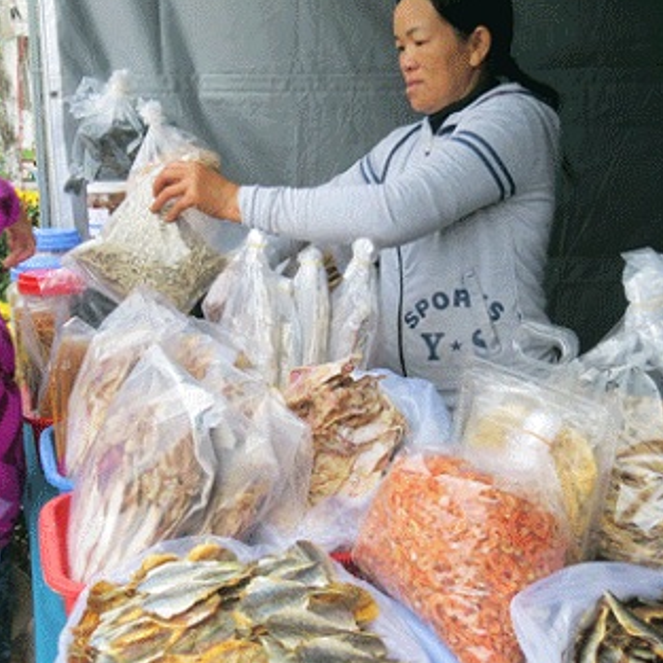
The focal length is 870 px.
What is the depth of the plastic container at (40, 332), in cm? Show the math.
Endpoints: (64, 267), (25, 418)
Real span ≈ 32.9 cm
Apparent span = √((64 - 25)² + (418 - 267)²) = 156 px
Depth = focal length · real span / apparent span = 870 · 32.9 / 156 = 183.5 cm
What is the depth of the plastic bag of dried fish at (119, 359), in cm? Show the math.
Endpoints: (61, 466), (228, 341)
Real span ≈ 32.1 cm
Apparent span = √((228 - 61)² + (466 - 341)²) = 209 px
Depth = focal length · real span / apparent span = 870 · 32.1 / 209 = 133.6 cm
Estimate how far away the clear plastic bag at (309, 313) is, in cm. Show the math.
Endpoints: (311, 245), (311, 366)
Real span ≈ 20.4 cm
Apparent span = 366 - 245 = 121 px
Depth = focal length · real span / apparent span = 870 · 20.4 / 121 = 146.7 cm
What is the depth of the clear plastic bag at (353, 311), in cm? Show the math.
Endpoints: (367, 238), (358, 368)
Real span ≈ 21.8 cm
Apparent span = √((367 - 358)² + (368 - 238)²) = 130 px
Depth = focal length · real span / apparent span = 870 · 21.8 / 130 = 145.9 cm
